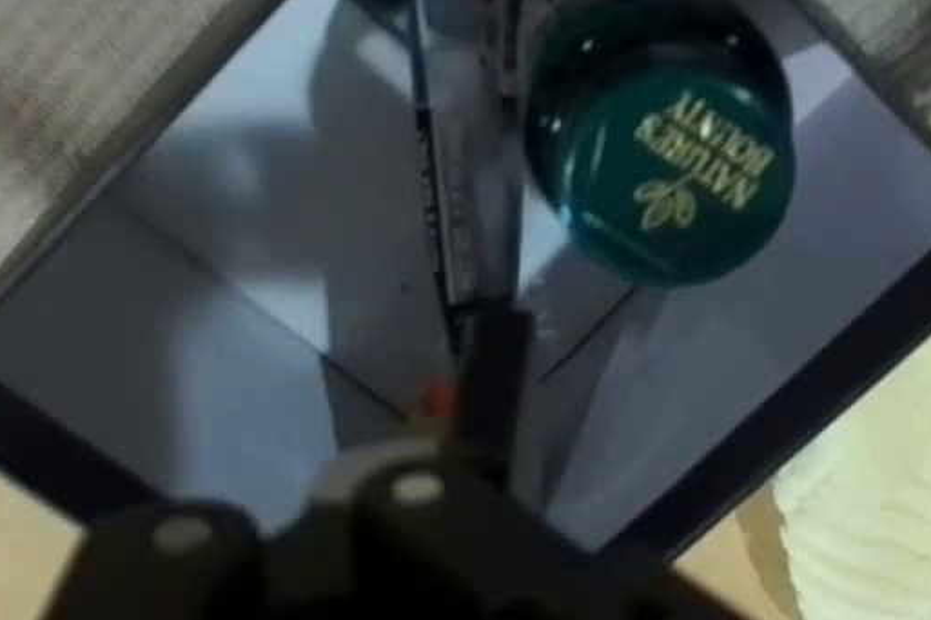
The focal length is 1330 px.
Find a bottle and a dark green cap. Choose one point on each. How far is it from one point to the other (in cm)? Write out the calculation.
Bottle: pixel (652, 71), depth ≈ 21.1 cm
Dark green cap: pixel (668, 176), depth ≈ 21.6 cm
Difference across the image ≈ 1.7 cm
Depth difference = 21.6 - 21.1 = 0.5 cm
Total distance = √(difference across the image² + depth difference²) = √(1.7² + 0.5²) = 1.8 cm
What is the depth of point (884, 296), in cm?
25.2
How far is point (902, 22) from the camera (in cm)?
32.2
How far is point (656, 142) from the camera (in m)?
0.213
